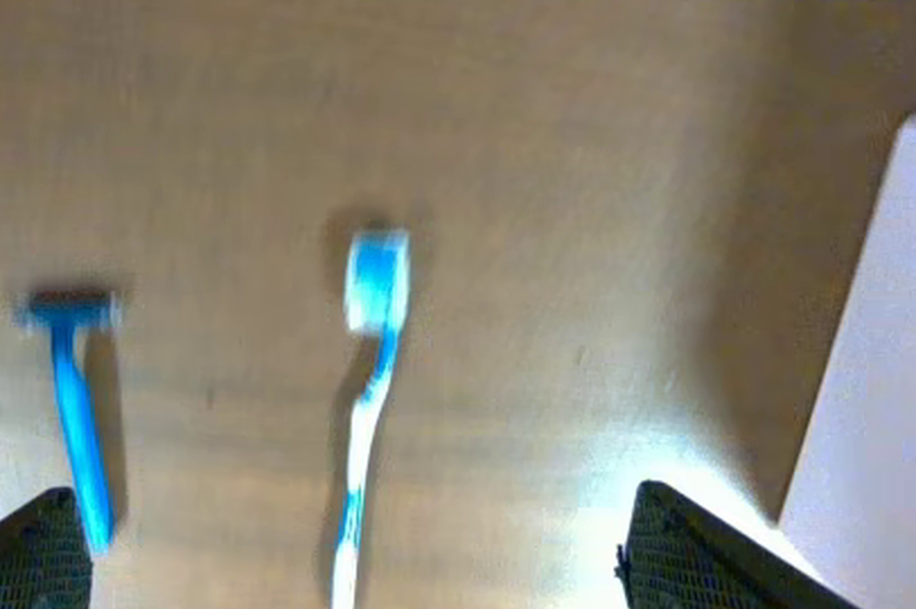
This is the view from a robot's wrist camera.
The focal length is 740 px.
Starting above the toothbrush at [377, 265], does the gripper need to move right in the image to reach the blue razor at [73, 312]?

no

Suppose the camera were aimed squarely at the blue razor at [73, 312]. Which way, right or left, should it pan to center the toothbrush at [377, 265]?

right

